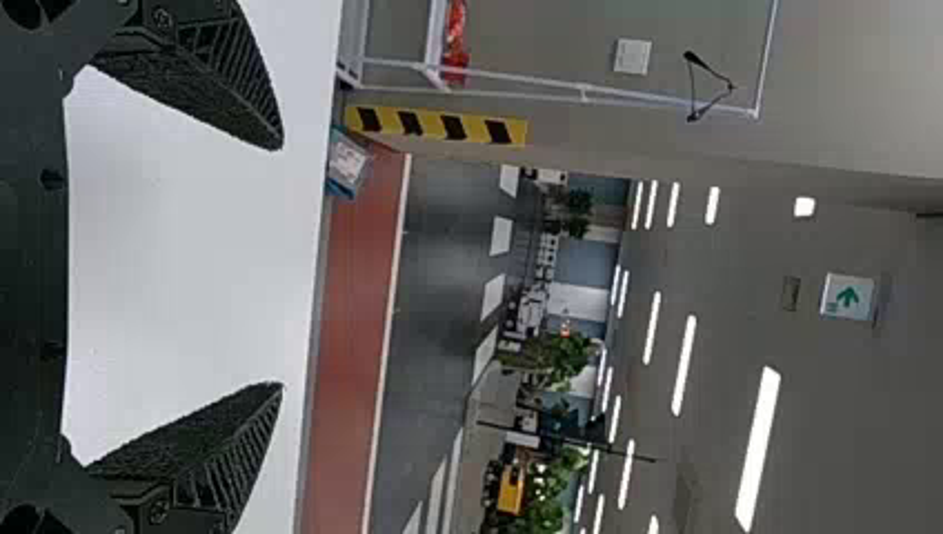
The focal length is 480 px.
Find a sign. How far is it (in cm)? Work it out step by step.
Position in the image: (850, 290)
Edges: (846, 316), (851, 276)
Apparent size = sqrt((851 - 846)**2 + (316 - 276)**2) = 40 px
True size ~ 21.2 cm
Distance from the camera = focal length * true size / apparent size = 480 * 21.2 / 40 = 254.4 cm
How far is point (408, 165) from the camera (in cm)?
301.7
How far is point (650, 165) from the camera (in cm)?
210.7
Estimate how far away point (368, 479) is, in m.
3.204
